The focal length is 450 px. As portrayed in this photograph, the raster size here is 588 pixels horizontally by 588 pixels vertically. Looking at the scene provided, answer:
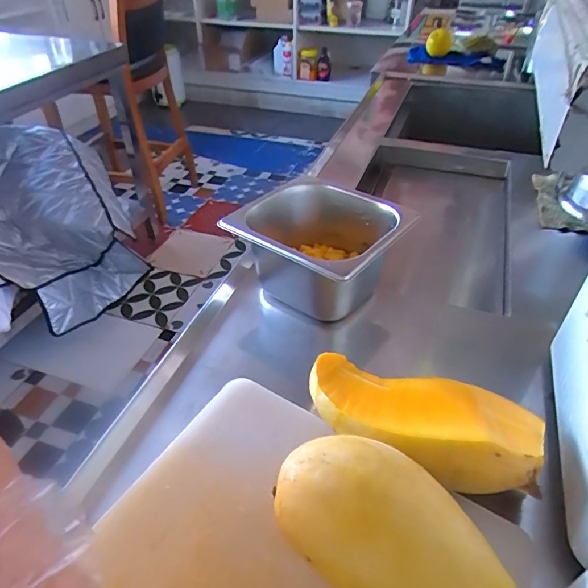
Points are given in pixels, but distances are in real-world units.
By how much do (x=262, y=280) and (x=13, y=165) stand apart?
1602mm

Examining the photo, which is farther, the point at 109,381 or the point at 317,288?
the point at 109,381

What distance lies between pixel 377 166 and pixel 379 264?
1.819ft

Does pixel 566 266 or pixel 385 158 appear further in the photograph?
pixel 385 158

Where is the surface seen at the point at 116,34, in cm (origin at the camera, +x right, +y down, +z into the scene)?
(-71.6, -104.6, 181.8)

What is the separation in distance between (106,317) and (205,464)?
1500mm

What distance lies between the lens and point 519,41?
1.363 meters

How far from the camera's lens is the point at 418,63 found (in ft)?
5.023

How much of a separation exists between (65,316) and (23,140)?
2.631 ft

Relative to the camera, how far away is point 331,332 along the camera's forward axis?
0.550 m

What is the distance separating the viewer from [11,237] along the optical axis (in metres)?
1.642

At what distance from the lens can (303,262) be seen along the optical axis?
45.0 cm

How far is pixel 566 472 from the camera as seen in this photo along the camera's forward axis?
361 millimetres

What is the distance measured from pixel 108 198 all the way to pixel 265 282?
134.3 cm

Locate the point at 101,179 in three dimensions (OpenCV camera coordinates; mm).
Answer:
(-741, -439, 1739)

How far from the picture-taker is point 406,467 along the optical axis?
0.298 m

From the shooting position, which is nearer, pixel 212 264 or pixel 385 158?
pixel 385 158

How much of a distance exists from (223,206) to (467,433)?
92.36 inches

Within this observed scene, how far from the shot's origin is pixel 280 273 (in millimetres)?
524

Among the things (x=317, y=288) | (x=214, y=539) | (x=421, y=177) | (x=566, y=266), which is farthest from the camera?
(x=421, y=177)

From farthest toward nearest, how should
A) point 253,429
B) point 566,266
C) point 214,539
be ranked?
point 566,266 > point 253,429 > point 214,539

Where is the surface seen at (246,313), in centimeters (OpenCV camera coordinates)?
(-5.8, 2.3, 55.2)

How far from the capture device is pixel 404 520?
0.858 ft
